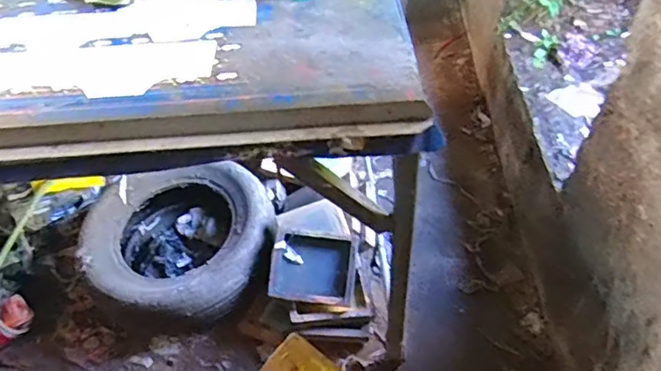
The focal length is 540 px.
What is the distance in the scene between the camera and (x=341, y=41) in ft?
3.443

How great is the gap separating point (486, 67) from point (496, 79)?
0.113 m

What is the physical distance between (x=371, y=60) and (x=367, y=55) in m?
0.018

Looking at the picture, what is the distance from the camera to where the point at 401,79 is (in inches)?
36.84

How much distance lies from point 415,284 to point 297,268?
381 millimetres

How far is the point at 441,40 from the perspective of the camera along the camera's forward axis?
8.658ft

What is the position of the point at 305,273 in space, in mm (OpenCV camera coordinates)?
(-72, 253, 1549)

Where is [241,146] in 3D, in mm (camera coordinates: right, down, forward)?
(-150, -66, 909)

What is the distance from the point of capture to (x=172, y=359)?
1560mm

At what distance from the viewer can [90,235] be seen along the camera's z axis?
5.494 ft

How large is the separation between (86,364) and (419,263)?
3.367 feet

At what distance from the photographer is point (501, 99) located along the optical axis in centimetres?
208.7

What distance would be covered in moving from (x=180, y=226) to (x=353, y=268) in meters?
0.631

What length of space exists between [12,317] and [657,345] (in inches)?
64.79

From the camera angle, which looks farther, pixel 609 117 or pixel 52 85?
pixel 609 117

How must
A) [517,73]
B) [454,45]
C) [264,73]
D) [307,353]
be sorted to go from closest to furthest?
[307,353] < [264,73] < [517,73] < [454,45]

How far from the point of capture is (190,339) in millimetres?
1597

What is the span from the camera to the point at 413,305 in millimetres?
1629

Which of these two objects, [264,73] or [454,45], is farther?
[454,45]

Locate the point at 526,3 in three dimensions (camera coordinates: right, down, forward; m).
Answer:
(0.696, -0.649, 1.917)

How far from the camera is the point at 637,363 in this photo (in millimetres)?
1050

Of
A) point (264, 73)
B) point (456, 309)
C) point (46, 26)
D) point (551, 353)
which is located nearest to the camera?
point (264, 73)

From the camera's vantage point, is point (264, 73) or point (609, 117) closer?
point (264, 73)
